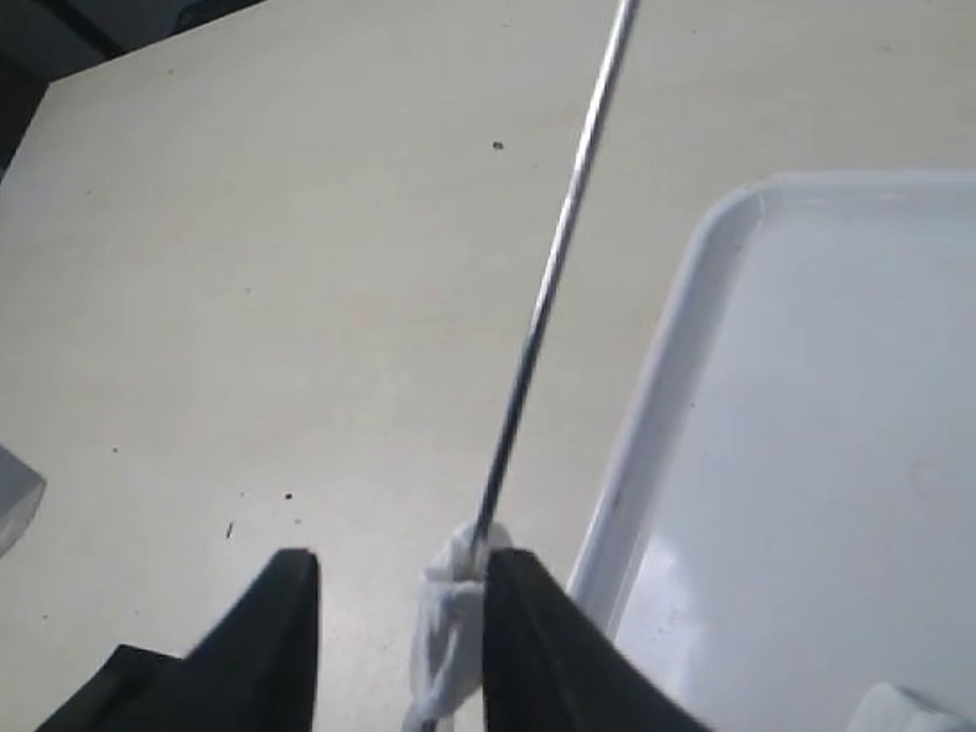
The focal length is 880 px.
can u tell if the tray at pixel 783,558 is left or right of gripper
Right.
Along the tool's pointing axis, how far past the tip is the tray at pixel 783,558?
Roughly 14cm.
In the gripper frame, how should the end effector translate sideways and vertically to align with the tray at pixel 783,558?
12cm right / 8cm down.
